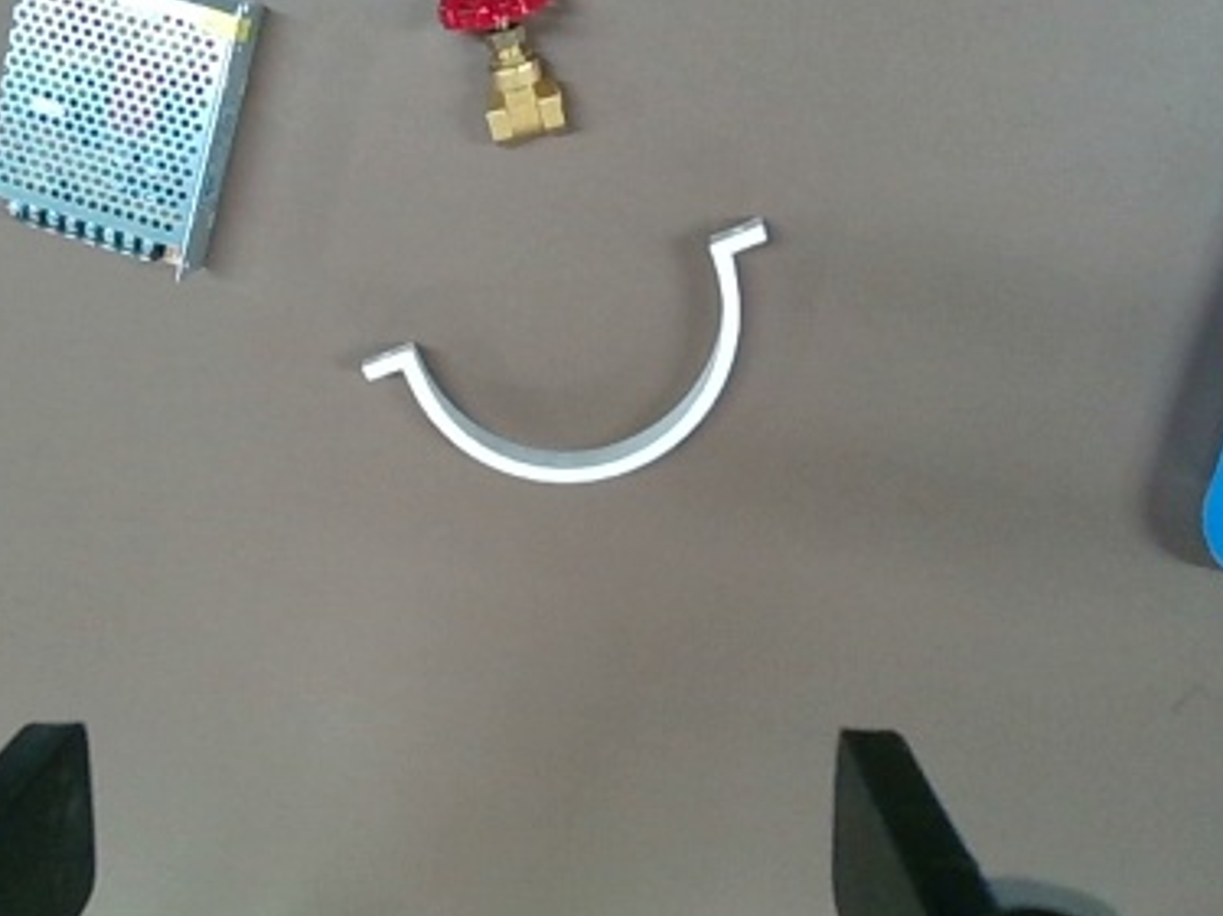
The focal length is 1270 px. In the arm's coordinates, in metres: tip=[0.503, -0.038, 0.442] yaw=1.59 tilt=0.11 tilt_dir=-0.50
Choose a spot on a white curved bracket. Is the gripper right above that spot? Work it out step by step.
White curved bracket: at (565, 467)
Where the gripper would land: (571, 279)
Offset right in the image ≈ -0.004 m
Offset up in the image ≈ -0.089 m
Image right, in the arm's axes = (cos(yaw), sin(yaw)) = (cos(1.59), sin(1.59)) = (-0.019, 1.000)
Image up, in the arm's axes = (-sin(yaw), cos(yaw)) = (-1.000, -0.019)
Move = offset right × image right + offset up × image up = -0.004 × (-0.019, 1.000) + (-0.089) × (-1.000, -0.019) = (0.089, -0.002) m
Goal = tip + move = (0.503, -0.038) + (0.089, -0.002) = (0.592, -0.040) m
Length of the move = √(0.089² + (-0.002)²) = 0.089 m
Lined up (within 0.02 m)? 0.089 ≥ 0.02, so no
